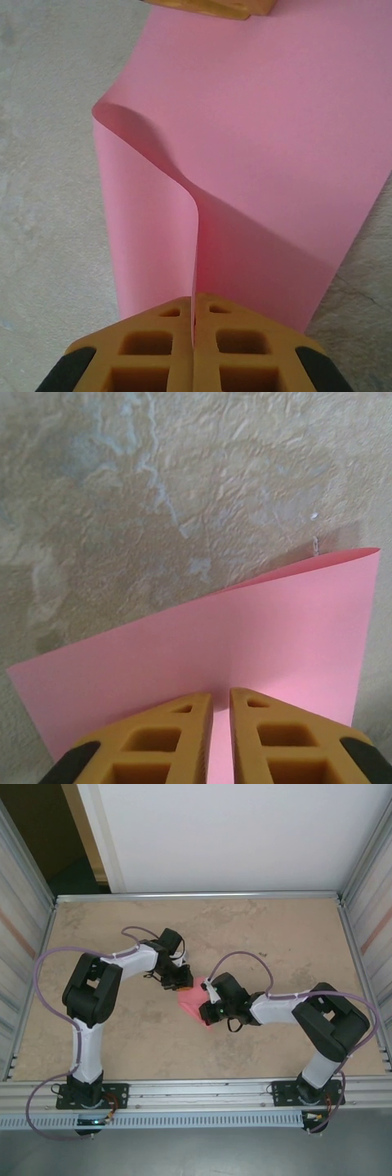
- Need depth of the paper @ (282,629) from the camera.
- 9.6 cm.
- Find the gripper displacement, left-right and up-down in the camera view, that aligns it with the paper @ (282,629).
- Right 2.0 cm / up 1.8 cm.
